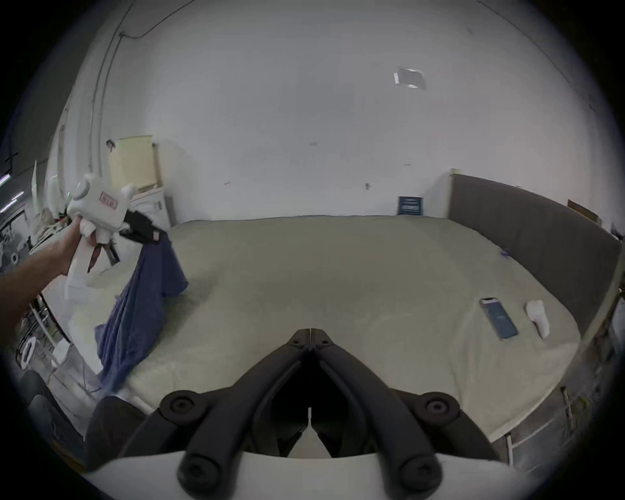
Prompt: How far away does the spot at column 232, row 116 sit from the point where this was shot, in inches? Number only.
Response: 38.3

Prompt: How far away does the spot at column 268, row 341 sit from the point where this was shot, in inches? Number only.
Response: 13.3

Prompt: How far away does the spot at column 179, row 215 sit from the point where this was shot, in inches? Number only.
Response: 51.6

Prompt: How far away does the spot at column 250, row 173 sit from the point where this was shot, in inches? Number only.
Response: 45.1

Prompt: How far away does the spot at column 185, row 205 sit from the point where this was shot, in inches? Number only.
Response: 50.1

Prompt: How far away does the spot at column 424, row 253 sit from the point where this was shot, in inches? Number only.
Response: 24.1

